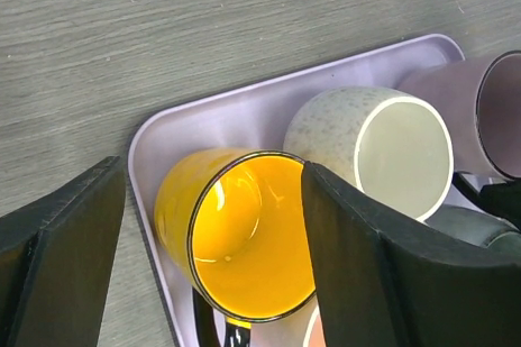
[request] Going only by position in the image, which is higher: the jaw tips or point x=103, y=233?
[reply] The jaw tips
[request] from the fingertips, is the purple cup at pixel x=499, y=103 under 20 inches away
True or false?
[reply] True
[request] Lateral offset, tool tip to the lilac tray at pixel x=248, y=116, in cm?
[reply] 2.3 centimeters right
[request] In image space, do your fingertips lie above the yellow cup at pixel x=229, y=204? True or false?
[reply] True
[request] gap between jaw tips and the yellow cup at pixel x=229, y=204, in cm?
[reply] Approximately 14.9 centimeters
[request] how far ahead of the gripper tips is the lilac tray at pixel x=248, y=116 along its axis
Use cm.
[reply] Approximately 11.9 centimeters
